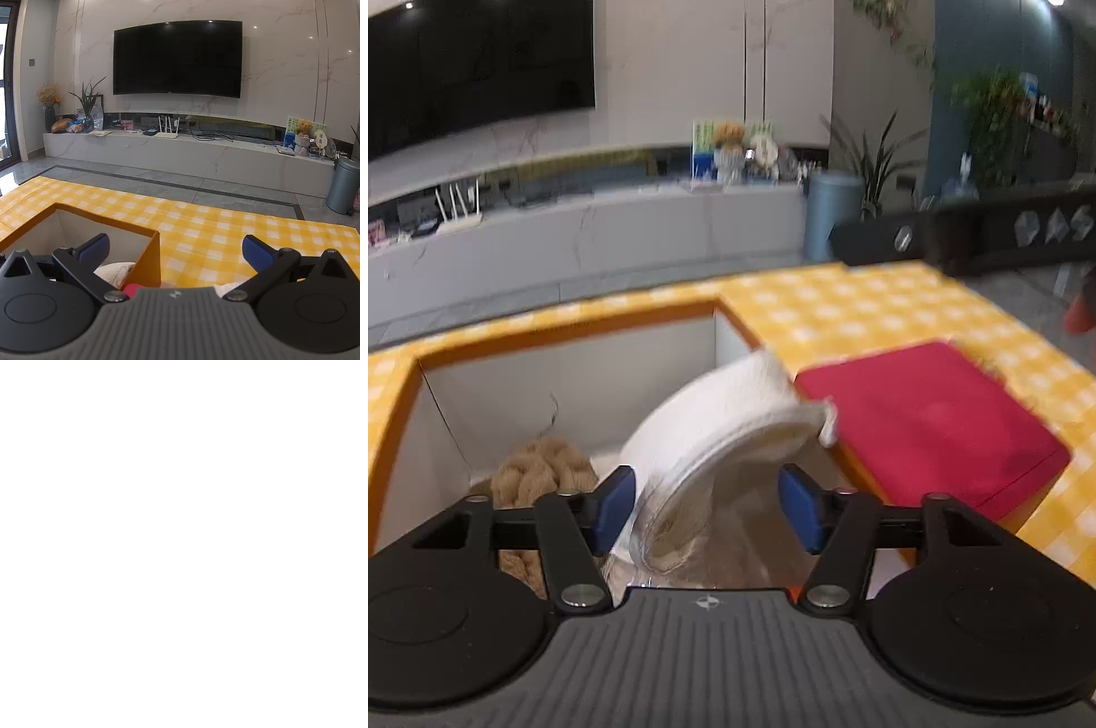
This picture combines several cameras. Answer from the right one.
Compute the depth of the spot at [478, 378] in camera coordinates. Somewhere near 23.7 cm.
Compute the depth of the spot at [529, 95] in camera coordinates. Somewhere near 119.7 cm.
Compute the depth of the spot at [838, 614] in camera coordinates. Somewhere near 5.6 cm.
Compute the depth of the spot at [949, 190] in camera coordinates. Somewhere near 216.3 cm.
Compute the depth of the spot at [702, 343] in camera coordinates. Somewhere near 28.6 cm.
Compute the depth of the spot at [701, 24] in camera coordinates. Somewhere near 134.1 cm.
